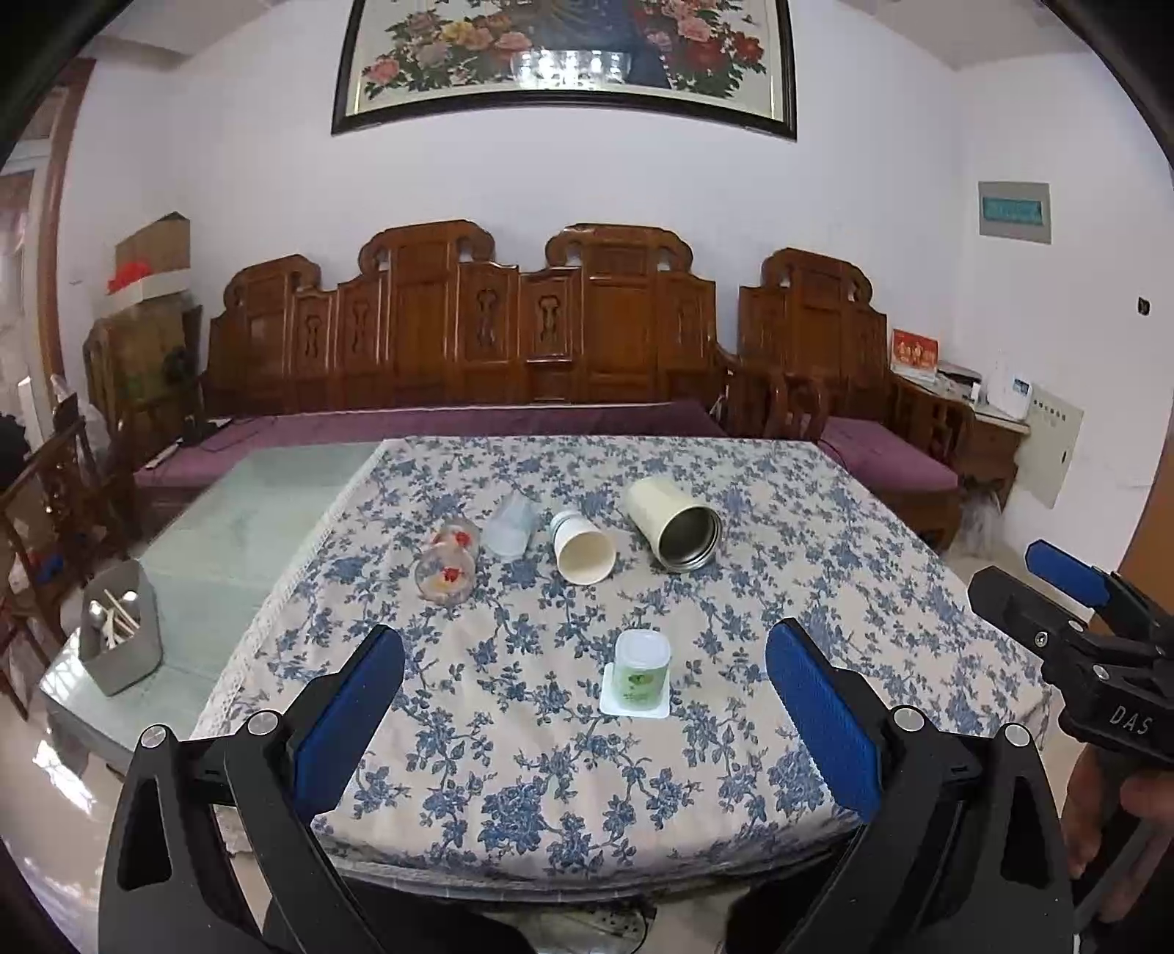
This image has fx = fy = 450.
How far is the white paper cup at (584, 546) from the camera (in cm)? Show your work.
True span ≈ 6.9 cm
Endpoints: (554, 552), (612, 541)
Span in pixels = √((612 − 554)² + (552 − 541)²) = 59 px
Depth = focal length × true span ÷ span in pixels = 450 × 6.9 ÷ 59 = 52.6 cm
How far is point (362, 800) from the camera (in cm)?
26.6
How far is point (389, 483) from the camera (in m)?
0.74
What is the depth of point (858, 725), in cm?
6.6
